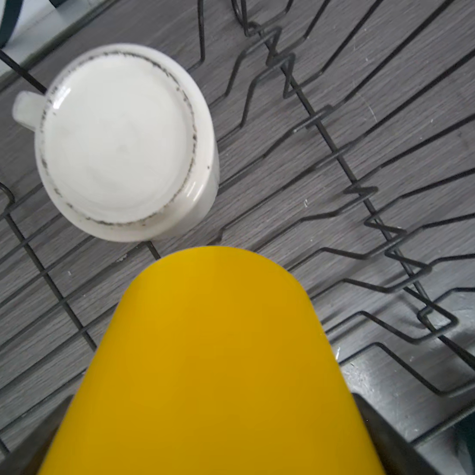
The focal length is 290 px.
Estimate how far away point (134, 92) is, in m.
0.122
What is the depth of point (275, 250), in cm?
22.7
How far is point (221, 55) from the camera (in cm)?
22.4
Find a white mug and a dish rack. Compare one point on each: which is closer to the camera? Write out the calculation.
White mug: at (120, 123), depth: about 12.2 cm
Dish rack: at (261, 72), depth: about 22.3 cm
Depths: 12.2 < 22.3
Closer: white mug
